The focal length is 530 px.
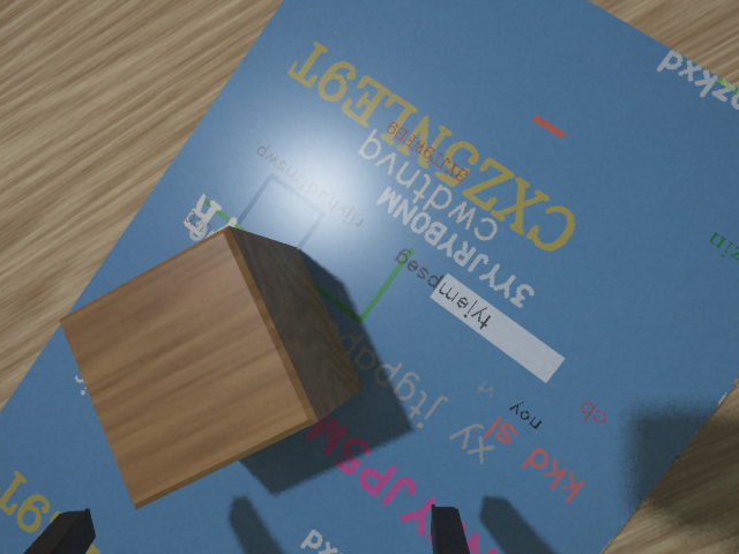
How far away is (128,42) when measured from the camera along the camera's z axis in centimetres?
19.9

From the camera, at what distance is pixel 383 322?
0.149m

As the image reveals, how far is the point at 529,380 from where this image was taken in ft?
0.458

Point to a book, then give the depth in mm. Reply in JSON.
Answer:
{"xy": [461, 279], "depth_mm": 145}

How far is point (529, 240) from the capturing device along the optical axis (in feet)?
0.465

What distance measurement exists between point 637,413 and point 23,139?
9.13 inches

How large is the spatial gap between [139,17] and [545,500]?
0.213 m

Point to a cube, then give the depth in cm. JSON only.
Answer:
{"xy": [208, 360], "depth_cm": 11.0}

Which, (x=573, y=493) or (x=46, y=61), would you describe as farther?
(x=46, y=61)

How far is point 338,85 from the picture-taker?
0.155m

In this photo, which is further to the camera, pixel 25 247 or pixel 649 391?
pixel 25 247

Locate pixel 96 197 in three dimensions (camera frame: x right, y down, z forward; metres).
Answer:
(-0.101, -0.029, 0.198)

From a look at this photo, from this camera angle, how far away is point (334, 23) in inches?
6.16

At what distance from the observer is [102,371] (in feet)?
0.378

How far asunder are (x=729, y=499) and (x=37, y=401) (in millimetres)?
212

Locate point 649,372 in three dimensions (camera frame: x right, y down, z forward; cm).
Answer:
(7.3, 2.5, 13.4)

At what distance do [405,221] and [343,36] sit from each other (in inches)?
2.30

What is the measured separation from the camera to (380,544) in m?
0.146
